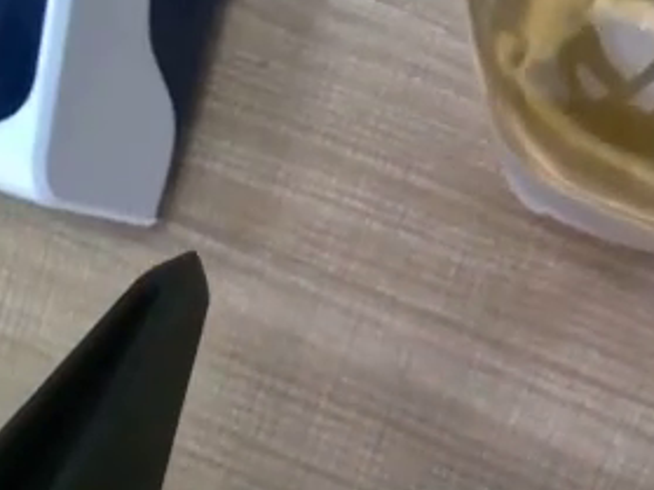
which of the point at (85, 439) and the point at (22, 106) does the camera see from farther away the point at (22, 106)
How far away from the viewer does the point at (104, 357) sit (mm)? 95 millimeters
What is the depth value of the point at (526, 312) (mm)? 174 millimeters
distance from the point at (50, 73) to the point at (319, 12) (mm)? 64 millimeters
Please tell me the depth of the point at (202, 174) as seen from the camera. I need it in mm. 193 millimeters
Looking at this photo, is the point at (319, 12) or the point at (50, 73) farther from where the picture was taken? the point at (319, 12)
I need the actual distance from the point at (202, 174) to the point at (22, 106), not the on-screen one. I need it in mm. 53 millimeters
